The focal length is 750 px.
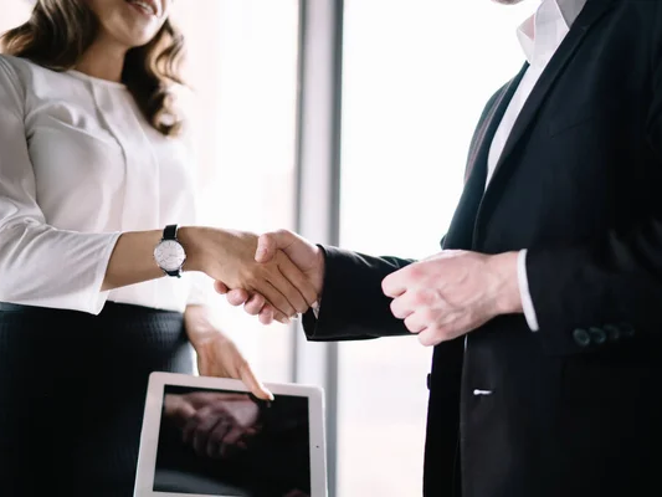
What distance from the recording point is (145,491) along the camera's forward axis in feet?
3.98

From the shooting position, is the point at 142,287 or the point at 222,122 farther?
the point at 222,122

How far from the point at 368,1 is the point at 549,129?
1785mm

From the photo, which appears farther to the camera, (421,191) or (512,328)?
(421,191)

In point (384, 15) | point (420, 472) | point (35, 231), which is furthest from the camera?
point (384, 15)

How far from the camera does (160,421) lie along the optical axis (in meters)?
1.26

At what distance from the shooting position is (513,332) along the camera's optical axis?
0.86 m

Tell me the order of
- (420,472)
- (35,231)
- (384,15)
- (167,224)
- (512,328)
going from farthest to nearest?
(384,15) → (420,472) → (167,224) → (35,231) → (512,328)

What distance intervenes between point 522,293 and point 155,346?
751 millimetres

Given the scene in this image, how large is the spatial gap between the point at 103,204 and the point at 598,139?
901mm

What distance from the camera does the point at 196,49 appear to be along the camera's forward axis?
8.14 feet

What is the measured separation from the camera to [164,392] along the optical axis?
50.3 inches

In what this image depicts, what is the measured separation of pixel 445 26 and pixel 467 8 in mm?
95

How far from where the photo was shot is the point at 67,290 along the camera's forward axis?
1230mm

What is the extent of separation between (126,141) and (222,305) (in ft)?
2.99

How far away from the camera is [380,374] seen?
2194 mm

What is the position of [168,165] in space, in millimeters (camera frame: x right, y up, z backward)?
(-333, 169, -1536)

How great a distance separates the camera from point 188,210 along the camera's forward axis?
5.16 ft

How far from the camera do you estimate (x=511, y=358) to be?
0.85 metres

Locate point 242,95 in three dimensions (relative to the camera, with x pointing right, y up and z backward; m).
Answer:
(-0.30, 0.52, -2.54)

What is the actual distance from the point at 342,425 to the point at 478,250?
4.94 ft

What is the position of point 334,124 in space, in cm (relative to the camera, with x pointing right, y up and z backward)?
(1, 42, -255)

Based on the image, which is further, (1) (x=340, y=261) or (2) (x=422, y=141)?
(2) (x=422, y=141)
